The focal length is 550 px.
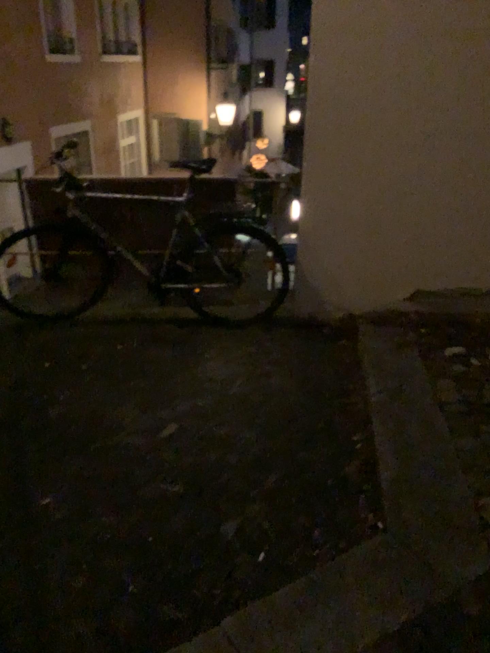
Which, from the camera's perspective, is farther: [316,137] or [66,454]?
[316,137]

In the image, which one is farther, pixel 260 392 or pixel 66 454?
pixel 260 392

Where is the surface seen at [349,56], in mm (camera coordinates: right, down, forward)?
(554, -1382, 2877)

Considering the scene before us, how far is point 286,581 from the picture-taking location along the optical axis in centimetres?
177

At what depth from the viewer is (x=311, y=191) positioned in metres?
3.19

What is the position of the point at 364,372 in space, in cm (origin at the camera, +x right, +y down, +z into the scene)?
(65, 28, 293)

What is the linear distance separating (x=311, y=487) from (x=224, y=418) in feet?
1.99

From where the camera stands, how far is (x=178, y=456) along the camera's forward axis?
2355 mm

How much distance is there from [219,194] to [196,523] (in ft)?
6.72

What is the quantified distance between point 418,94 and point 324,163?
0.60 m

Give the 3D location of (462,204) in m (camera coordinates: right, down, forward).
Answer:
(1.24, -0.65, 3.11)

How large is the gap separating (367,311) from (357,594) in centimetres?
209

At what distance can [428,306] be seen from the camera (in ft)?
11.2

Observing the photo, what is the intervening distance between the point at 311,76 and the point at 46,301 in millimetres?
2129

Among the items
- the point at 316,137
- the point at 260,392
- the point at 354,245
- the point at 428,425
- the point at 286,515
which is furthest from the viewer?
the point at 354,245

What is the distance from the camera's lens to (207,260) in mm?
3416

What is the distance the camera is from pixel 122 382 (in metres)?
2.91

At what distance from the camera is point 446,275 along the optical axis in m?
3.30

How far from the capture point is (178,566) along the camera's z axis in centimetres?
182

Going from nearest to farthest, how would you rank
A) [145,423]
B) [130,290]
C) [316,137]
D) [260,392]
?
[145,423] < [260,392] < [316,137] < [130,290]

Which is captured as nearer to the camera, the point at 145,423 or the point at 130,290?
the point at 145,423

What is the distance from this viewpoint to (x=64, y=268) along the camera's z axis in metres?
3.51

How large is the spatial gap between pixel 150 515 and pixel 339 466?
789mm
